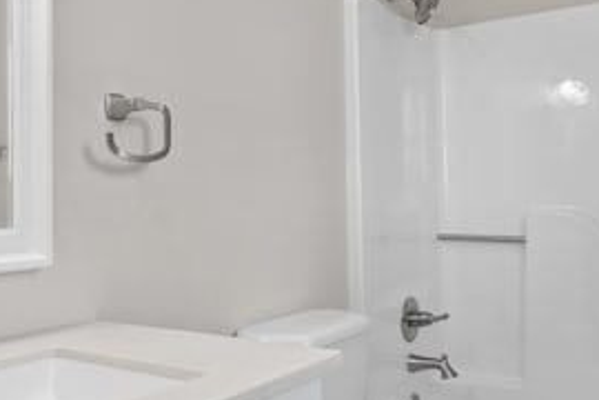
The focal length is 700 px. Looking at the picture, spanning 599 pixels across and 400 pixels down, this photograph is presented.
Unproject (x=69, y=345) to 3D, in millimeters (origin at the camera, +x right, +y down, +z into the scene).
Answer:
(-384, 242, 1124)

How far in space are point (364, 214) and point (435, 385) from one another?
0.78 m

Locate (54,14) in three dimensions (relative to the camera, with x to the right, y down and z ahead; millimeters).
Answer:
(-470, -352, 1297)

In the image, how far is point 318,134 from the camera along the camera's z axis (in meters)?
2.18

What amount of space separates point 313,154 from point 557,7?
4.27 ft

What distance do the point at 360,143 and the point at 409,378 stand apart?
867 mm

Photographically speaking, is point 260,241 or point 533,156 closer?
point 260,241

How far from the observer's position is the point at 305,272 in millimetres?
2073

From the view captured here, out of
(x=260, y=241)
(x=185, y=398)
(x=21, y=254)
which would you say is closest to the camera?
(x=185, y=398)

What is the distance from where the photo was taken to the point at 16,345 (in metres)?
1.12

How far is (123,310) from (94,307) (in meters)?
0.08

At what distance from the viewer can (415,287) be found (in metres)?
2.66

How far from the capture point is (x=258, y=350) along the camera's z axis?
42.9 inches

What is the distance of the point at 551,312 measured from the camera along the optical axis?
261 cm

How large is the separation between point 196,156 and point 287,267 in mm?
497

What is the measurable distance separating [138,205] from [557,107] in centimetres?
183

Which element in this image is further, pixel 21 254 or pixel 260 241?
pixel 260 241

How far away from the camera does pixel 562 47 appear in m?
2.70

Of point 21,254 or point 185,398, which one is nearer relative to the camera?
point 185,398

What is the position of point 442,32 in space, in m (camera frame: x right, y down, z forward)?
(0.57, -0.69, 2.94)

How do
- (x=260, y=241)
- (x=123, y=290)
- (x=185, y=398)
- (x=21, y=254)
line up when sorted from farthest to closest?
1. (x=260, y=241)
2. (x=123, y=290)
3. (x=21, y=254)
4. (x=185, y=398)

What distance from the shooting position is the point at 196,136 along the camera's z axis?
1.66 metres

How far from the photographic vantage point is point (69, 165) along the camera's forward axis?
132 cm
